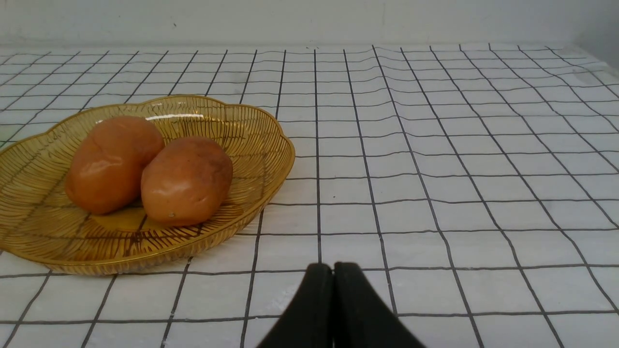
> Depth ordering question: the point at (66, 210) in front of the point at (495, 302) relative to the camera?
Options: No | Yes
No
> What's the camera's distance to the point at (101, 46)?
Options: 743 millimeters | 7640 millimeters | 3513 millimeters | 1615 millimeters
743 millimeters
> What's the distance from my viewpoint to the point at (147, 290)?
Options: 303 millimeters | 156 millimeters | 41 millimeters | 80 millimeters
303 millimeters
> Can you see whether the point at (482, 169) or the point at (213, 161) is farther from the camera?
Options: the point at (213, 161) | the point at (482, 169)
the point at (482, 169)
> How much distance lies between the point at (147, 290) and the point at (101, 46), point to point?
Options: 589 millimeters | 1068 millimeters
589 millimeters
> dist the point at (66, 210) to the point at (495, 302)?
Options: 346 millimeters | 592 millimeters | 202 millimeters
346 millimeters
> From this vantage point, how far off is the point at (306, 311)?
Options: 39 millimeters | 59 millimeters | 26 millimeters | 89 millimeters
89 millimeters
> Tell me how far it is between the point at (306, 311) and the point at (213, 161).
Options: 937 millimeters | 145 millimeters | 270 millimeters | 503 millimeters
270 millimeters
